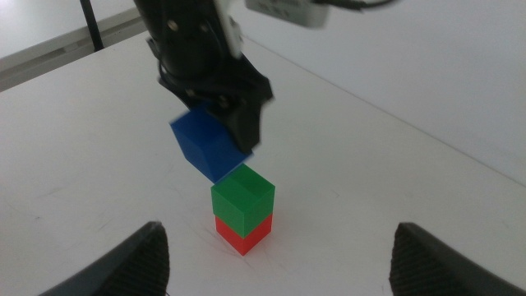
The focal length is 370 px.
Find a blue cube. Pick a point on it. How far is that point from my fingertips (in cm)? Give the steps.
Where the fingertips would meet: at (283, 247), depth ~ 11.9 cm
Blue cube: at (210, 151), depth ~ 32.7 cm
Forward = object depth - fingertip depth = 32.7 - 11.9 = 20.8 cm
Right of the fingertips ~ -5.2 cm
Down from the fingertips ~ -2.8 cm
Distance = sqrt(forward**2 + right**2 + down**2) = sqrt(20.8**2 + (-5.2)**2 + (-2.8)**2) = 21.6 cm
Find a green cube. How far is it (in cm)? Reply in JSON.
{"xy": [243, 191], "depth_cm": 40.3}
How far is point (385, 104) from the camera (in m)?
0.65
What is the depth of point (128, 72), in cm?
68.5
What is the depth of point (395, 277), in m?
0.12
